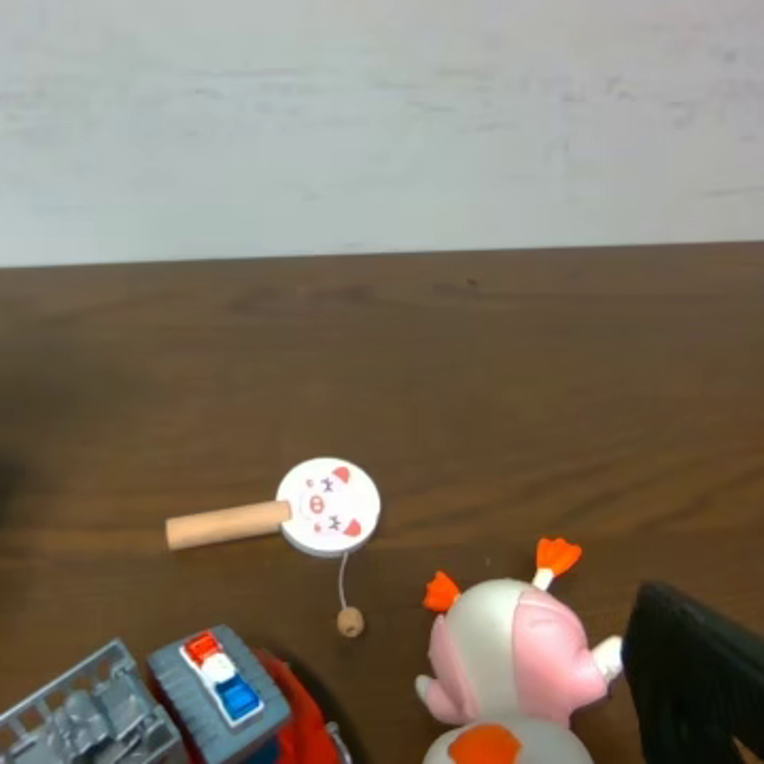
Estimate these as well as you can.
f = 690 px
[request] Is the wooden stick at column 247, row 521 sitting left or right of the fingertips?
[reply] left
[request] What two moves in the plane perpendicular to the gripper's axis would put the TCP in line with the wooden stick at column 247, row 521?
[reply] left: 2.2 cm, then down: 12.5 cm
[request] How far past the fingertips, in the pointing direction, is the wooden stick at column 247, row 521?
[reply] 19.6 cm
